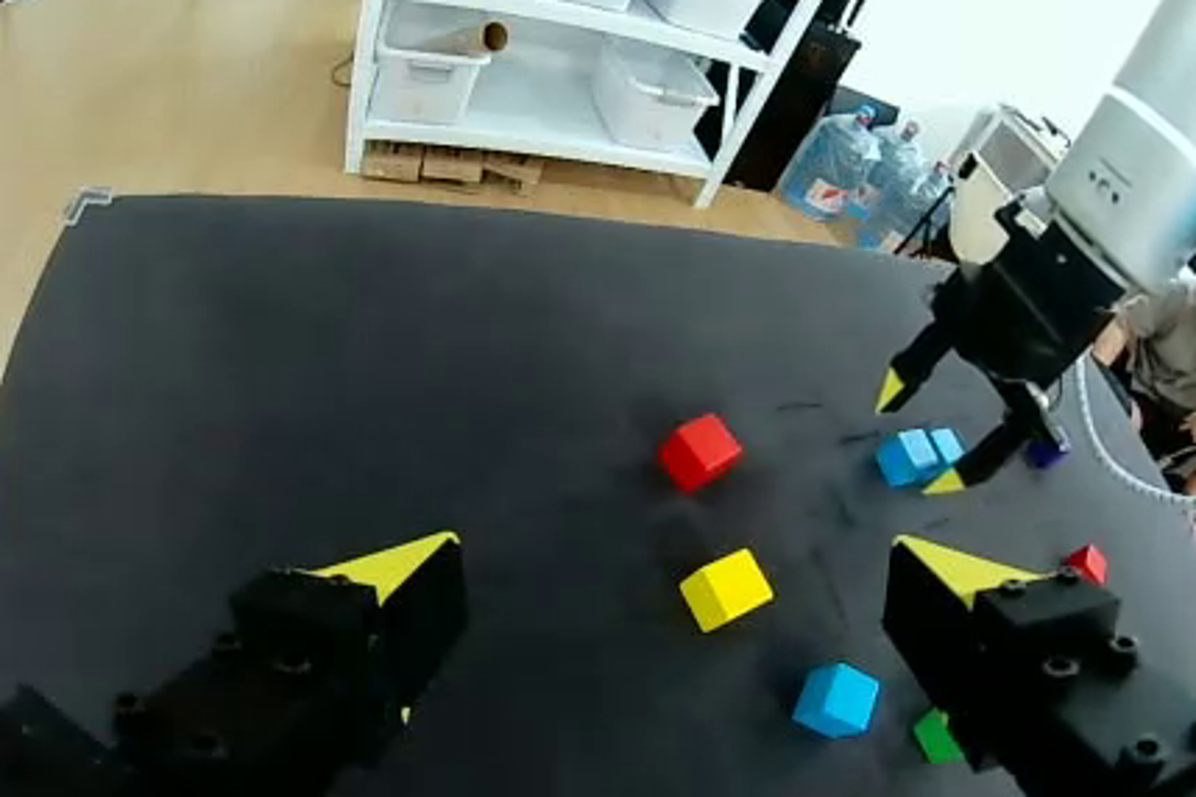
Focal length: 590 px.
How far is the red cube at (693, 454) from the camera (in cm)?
33.1
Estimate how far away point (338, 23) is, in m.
1.908
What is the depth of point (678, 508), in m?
0.323
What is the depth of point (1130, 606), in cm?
41.1
